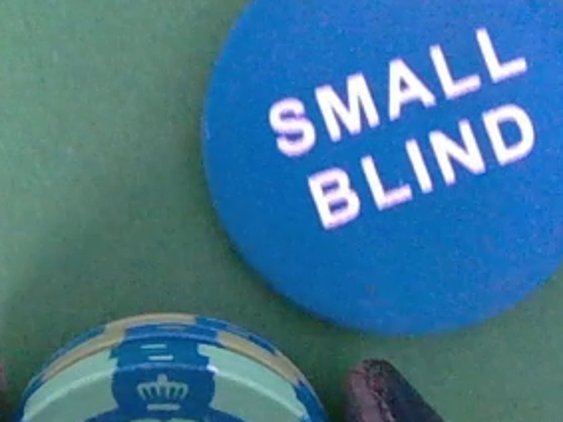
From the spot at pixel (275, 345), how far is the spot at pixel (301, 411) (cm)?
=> 2 centimeters
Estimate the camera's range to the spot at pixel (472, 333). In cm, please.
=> 10 centimeters
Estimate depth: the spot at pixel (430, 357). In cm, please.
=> 10 centimeters
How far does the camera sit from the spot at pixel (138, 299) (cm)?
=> 10 centimeters
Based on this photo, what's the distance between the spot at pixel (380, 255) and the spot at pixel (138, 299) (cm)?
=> 3 centimeters
